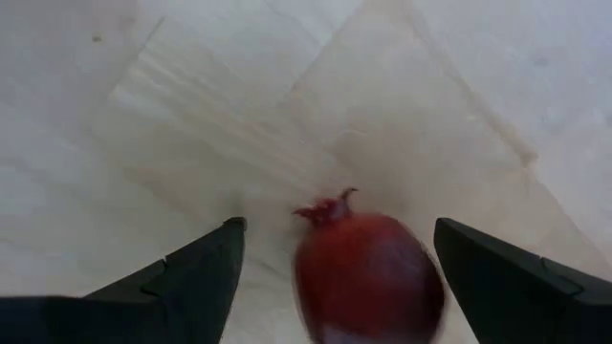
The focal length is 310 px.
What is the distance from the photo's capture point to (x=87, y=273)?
0.097 meters

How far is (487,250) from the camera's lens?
0.257ft

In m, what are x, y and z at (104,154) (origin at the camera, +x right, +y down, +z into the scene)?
(-0.058, -0.006, 0.088)

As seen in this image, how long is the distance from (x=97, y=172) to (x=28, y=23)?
3.9 cm

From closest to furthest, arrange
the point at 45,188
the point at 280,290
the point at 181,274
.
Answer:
the point at 181,274 < the point at 45,188 < the point at 280,290

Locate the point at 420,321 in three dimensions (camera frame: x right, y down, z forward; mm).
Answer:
(31, 40, 85)

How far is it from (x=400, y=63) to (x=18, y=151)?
0.365 feet

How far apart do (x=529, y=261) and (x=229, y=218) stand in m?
0.084

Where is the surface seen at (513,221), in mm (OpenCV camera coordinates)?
(87, 20, 131)

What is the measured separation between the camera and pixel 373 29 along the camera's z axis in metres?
0.091

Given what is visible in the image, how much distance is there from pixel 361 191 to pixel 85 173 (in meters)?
0.086

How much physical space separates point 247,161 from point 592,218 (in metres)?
0.157

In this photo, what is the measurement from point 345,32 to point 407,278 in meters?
0.072

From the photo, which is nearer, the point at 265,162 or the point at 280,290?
the point at 265,162

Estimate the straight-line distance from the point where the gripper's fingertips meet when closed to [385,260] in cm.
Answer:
2.6

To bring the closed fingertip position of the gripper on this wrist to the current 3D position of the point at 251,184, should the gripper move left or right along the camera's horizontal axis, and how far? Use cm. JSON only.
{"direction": "left", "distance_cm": 2.8}

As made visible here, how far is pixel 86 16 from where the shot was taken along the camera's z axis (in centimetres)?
7.6

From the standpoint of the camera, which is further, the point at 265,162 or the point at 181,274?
the point at 265,162

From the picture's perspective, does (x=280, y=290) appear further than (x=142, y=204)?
Yes

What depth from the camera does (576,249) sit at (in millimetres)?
145

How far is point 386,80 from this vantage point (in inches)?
3.82

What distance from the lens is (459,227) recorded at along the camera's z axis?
0.095 metres

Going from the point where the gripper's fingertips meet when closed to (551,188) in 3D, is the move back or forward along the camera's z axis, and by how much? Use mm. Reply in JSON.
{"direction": "forward", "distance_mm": 19}

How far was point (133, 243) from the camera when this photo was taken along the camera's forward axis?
0.097 m

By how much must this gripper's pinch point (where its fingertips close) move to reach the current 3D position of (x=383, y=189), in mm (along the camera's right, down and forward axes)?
(17, -14, 2)

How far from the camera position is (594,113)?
11.9cm

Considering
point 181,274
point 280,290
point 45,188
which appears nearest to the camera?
point 181,274
